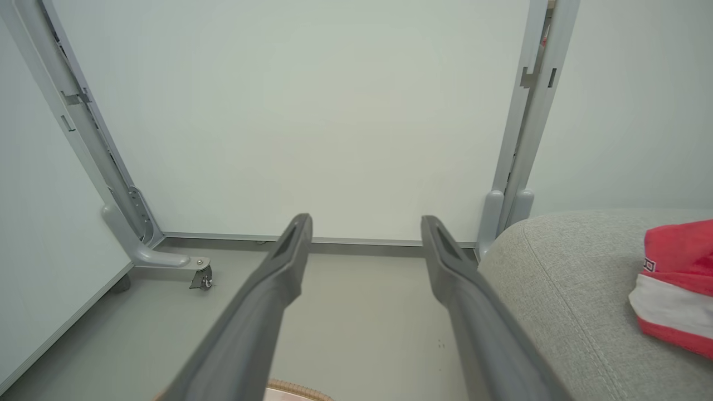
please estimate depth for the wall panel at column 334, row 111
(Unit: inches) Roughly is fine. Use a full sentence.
Relative to the camera, the wall panel at column 334, row 111 sits at a depth of 23 inches.
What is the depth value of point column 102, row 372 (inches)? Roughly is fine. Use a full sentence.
The camera sees point column 102, row 372 at a depth of 22 inches.
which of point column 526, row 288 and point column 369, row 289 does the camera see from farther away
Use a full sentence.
Depth comparison of point column 526, row 288 and point column 369, row 289: the farther is point column 369, row 289.
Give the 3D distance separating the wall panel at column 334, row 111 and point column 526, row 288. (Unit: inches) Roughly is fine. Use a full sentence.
Measured point to point, the wall panel at column 334, row 111 and point column 526, row 288 are 19 inches apart.
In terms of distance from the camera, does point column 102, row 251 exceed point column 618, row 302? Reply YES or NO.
YES.
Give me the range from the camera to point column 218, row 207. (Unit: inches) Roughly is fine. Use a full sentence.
The distance between the lens and point column 218, row 207 is 30 inches.
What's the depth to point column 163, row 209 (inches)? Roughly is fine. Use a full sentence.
Point column 163, row 209 lies at roughly 31 inches from the camera.
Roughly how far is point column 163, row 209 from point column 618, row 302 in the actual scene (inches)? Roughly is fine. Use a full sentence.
In the real scene, point column 163, row 209 and point column 618, row 302 are separated by 38 inches, point to point.
